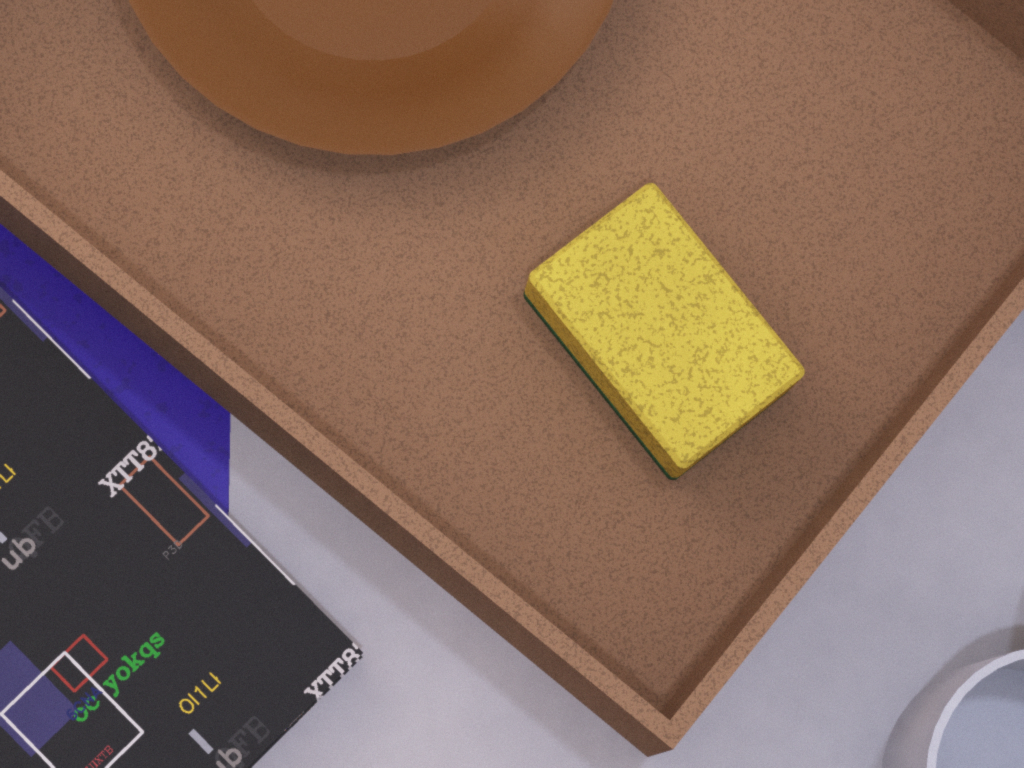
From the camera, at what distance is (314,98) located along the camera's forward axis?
965 millimetres

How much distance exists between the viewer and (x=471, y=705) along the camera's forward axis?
947 mm

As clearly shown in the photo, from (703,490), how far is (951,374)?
10.9 centimetres

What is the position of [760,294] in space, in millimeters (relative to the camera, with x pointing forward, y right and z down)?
(977, 92, -33)

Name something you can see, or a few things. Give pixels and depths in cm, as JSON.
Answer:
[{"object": "sponge", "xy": [661, 331], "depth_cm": 93.7}]

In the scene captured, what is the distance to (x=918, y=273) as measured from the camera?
98.2 centimetres

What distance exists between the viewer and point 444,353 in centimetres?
96.6

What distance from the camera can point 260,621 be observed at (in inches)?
36.45

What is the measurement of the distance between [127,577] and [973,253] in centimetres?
33.3

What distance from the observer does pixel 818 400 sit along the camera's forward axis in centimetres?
97.1

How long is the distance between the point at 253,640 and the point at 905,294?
10.70 inches

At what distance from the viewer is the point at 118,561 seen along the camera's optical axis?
36.47 inches

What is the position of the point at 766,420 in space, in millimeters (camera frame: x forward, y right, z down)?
(969, 93, 13)

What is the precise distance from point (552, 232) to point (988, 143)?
6.61 inches

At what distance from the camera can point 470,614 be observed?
953mm
